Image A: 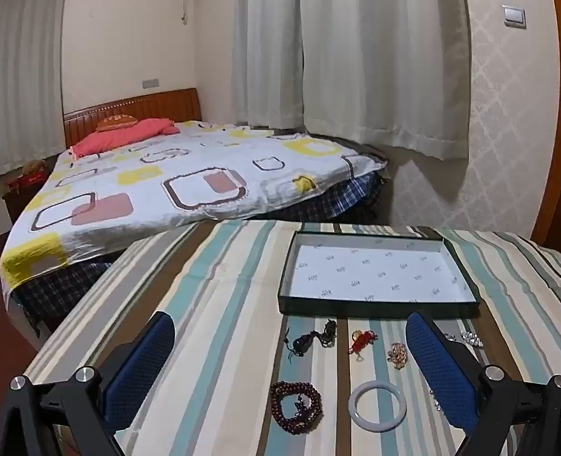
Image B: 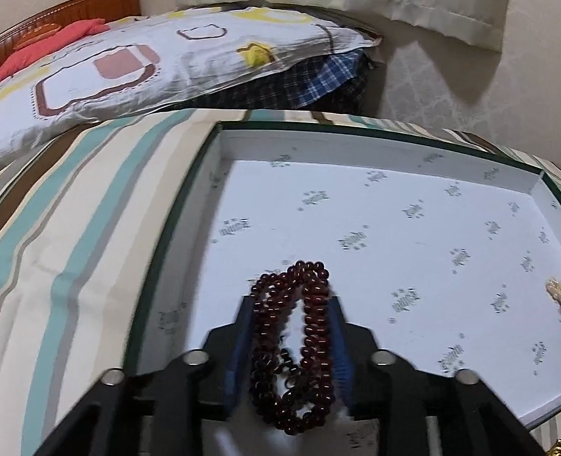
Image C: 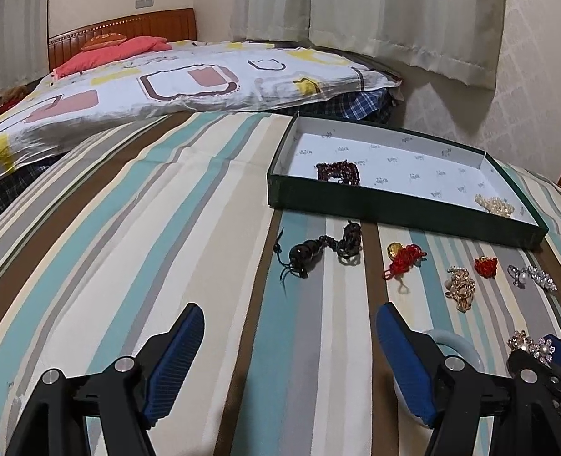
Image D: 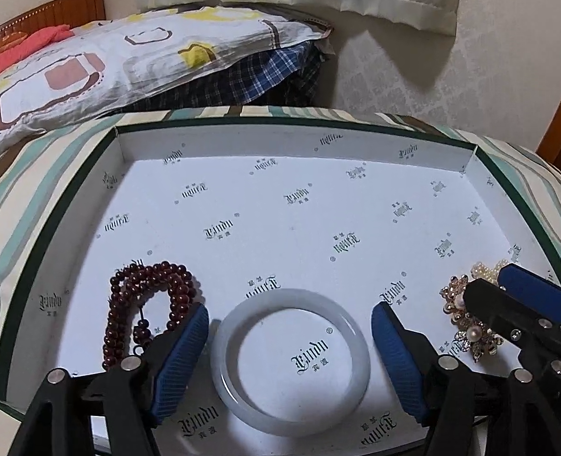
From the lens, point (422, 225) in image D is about 7.2 in away.
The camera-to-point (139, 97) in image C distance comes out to 21.4 in.
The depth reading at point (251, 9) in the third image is 48.9 in.
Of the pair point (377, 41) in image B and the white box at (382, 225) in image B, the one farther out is point (377, 41) in image B.
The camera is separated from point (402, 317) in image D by 5.3 in.
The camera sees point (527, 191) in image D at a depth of 9.1 in.
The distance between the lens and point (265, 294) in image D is 5.3 in.
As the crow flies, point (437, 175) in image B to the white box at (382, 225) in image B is 3.7 in.
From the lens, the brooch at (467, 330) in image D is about 4.7 in away.
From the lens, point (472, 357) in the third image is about 5.6 in away.
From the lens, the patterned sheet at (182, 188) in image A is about 33.6 in away.
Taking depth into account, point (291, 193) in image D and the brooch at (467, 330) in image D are 5.6 in apart.
